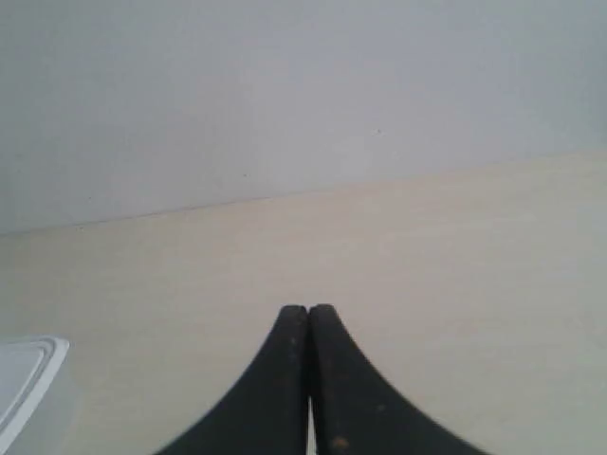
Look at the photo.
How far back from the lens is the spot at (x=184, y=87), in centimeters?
Approximately 63.6 centimeters.
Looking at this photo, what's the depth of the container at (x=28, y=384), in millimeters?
Its depth is about 347 millimeters.
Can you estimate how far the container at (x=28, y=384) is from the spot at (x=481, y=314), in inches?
Approximately 14.8 inches.
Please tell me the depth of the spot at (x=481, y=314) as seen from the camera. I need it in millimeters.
Looks like 431 millimeters.
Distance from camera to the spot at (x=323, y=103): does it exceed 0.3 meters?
Yep.
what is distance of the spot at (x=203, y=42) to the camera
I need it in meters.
Roughly 0.608 meters from the viewpoint.
